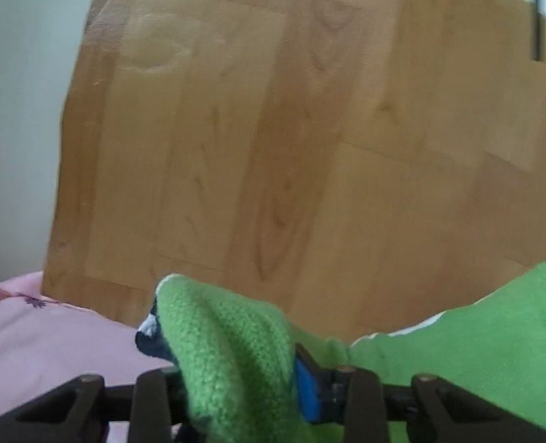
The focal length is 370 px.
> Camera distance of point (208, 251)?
40.1 cm
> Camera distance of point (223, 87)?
36.7 cm
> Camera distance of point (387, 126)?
37.1 cm
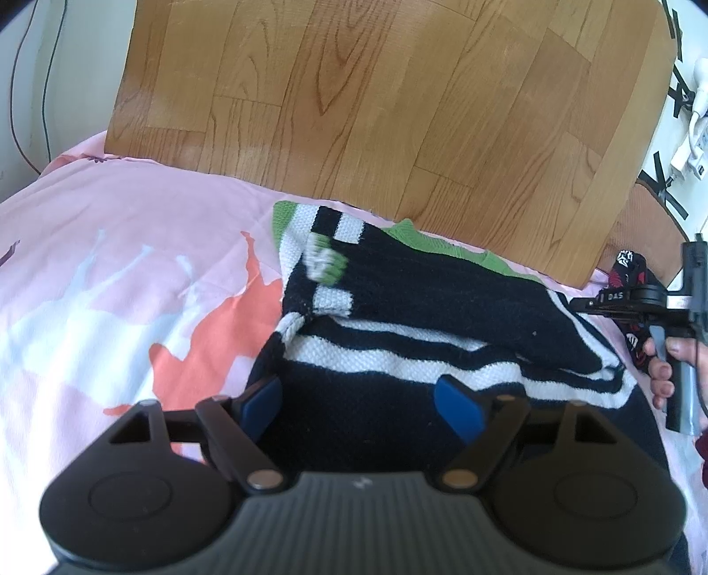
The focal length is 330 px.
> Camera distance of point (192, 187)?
29.1 cm
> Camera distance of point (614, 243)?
42.3 cm
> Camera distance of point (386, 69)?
29.2 cm
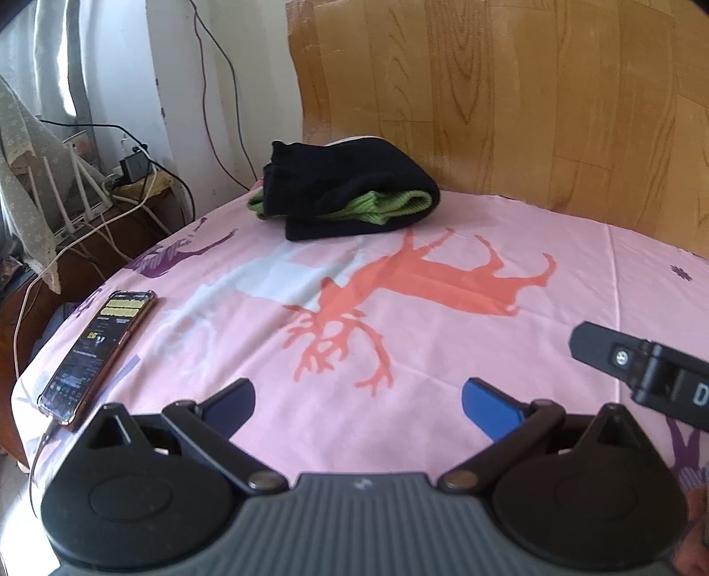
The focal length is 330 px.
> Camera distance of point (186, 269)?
30.9 cm
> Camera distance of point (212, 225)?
37.9 cm
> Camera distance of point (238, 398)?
11.5 cm
